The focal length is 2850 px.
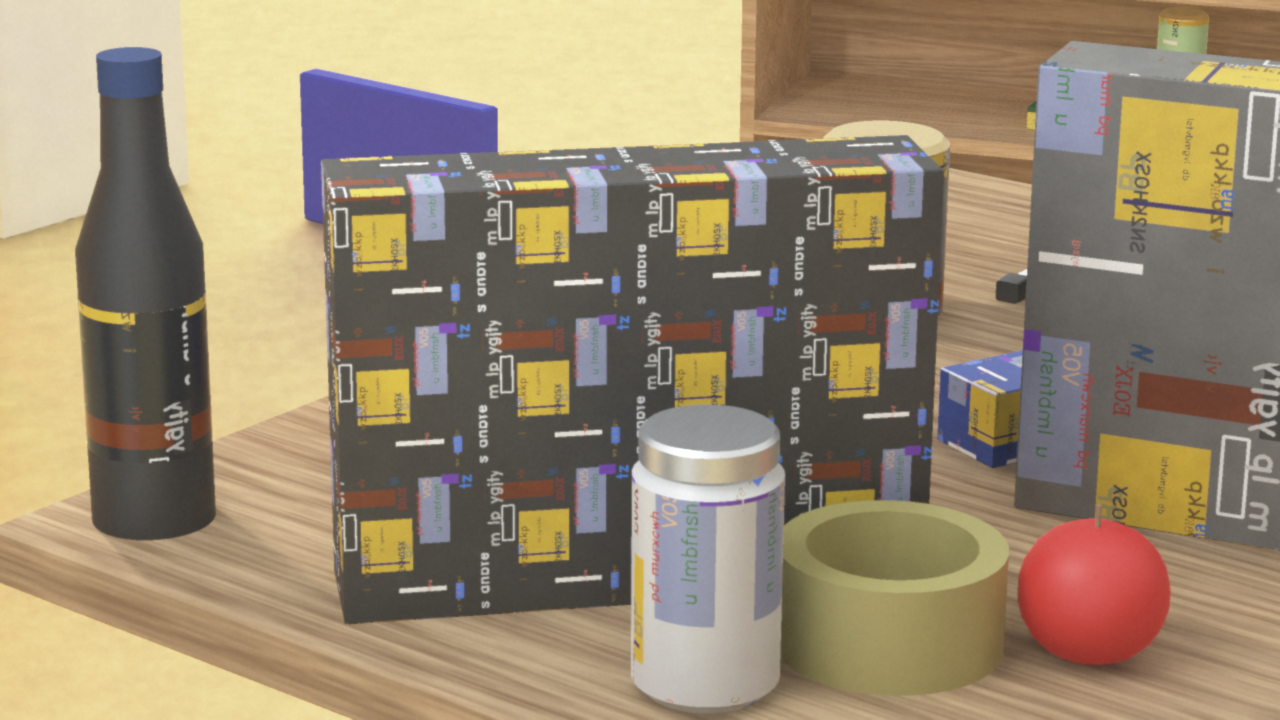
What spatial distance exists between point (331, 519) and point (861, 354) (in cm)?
28.6

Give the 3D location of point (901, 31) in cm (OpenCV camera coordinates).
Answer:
(30.5, -38.4, 332.7)

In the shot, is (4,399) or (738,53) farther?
(738,53)

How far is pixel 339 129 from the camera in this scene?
182.25 inches

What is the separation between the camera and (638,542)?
1.185 meters

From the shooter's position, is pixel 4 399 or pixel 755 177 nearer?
pixel 755 177

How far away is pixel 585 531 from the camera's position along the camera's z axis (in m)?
1.283

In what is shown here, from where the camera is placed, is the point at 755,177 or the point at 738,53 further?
the point at 738,53

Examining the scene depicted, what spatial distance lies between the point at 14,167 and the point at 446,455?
137.38 inches

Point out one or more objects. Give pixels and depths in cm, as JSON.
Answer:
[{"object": "plug", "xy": [1012, 287], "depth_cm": 170.6}, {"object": "jar", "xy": [707, 558], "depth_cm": 116.7}]

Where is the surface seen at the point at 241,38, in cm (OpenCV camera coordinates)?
(-83.3, -67.2, 596.0)

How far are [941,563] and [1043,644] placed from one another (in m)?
0.068

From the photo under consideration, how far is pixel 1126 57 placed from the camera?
4.434ft

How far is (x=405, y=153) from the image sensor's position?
14.934 ft

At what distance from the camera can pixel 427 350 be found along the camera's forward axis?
1.240 meters

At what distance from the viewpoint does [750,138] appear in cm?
317.5

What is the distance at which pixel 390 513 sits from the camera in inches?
49.72

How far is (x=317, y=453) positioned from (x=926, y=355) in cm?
35.5
